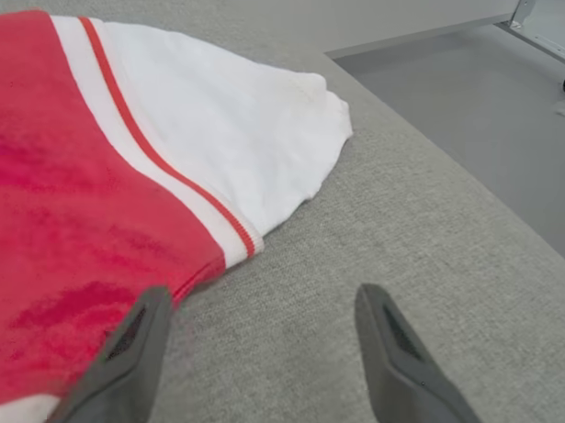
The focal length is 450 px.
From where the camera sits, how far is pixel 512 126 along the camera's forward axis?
34.42 inches

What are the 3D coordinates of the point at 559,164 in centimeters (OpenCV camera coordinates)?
(46.9, -7.9, 80.6)

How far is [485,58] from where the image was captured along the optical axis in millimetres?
1048

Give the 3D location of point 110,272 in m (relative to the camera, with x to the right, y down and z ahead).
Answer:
(-0.049, 0.018, 0.126)

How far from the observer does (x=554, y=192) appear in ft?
2.49

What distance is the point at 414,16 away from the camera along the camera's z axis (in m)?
0.89

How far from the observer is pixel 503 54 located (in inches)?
41.93

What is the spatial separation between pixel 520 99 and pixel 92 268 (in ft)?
3.27

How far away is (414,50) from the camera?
1.05 metres

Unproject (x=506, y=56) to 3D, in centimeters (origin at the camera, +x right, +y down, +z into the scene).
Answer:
(50.0, -34.9, 106.0)

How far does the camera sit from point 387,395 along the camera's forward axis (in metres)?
0.08

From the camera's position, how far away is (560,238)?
2.259 feet

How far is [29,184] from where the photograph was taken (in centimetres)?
14.2

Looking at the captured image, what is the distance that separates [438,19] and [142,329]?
998mm
